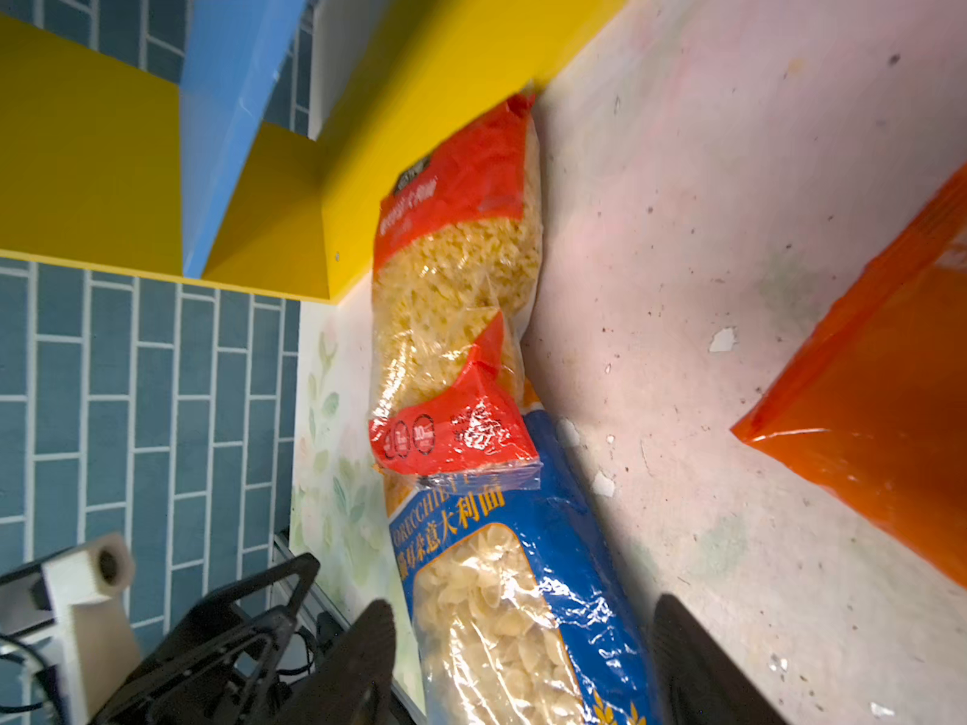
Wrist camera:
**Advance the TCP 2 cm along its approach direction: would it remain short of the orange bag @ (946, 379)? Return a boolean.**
true

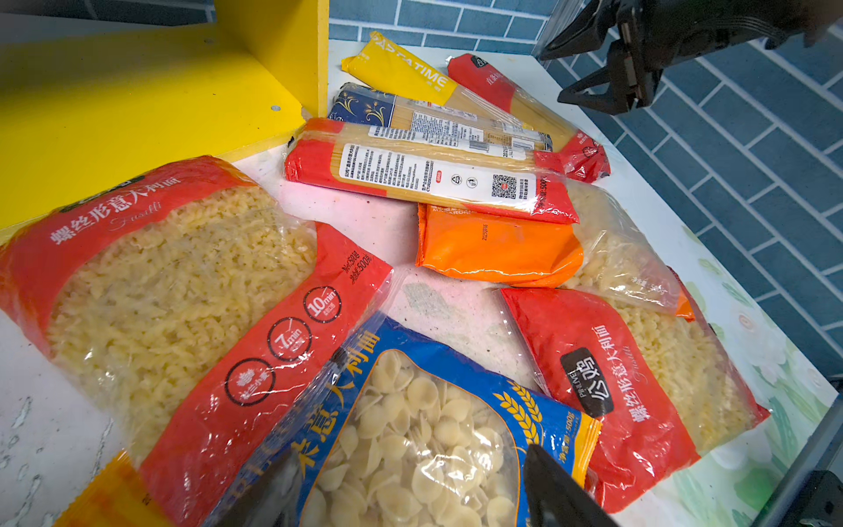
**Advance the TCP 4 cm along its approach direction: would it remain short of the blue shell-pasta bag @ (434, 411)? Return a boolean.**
true

